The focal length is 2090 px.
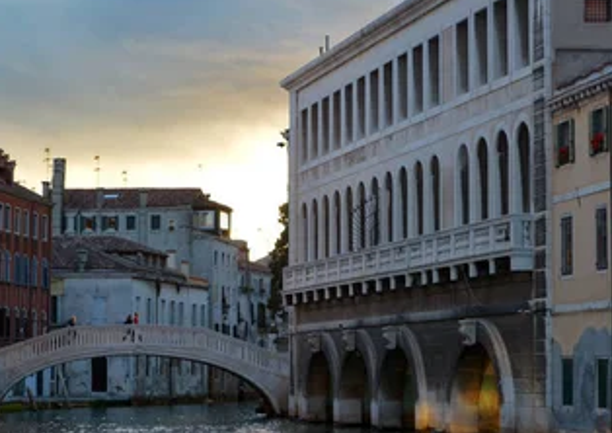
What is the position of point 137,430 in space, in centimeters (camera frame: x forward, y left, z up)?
(6213, 496, -629)

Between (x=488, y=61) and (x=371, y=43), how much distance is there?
11.3 meters

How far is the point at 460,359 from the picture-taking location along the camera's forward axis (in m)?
50.3

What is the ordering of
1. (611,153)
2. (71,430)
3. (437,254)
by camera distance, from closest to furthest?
(611,153) → (437,254) → (71,430)

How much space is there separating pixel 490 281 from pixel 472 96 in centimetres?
474

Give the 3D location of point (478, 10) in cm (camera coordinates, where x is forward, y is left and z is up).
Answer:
(4939, -410, 489)

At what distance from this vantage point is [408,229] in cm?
5582

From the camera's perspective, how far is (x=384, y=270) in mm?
55539

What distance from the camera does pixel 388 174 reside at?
5767cm

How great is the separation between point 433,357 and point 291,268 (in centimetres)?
1535

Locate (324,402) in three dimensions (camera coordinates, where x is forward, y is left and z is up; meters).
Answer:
(66.33, -0.59, -5.89)

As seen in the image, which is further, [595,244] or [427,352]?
[427,352]

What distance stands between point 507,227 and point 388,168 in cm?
1205

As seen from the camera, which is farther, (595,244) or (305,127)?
(305,127)

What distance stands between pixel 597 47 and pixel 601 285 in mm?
5923

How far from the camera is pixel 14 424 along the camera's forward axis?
66245 millimetres

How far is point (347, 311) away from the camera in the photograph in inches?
2398

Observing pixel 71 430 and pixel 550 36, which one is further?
pixel 71 430

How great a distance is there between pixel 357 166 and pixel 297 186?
8230mm

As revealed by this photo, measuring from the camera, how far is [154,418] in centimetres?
7624

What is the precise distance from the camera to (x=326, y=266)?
62371 millimetres

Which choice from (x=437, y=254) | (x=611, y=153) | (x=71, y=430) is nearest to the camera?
(x=611, y=153)

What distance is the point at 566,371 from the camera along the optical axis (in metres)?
43.4
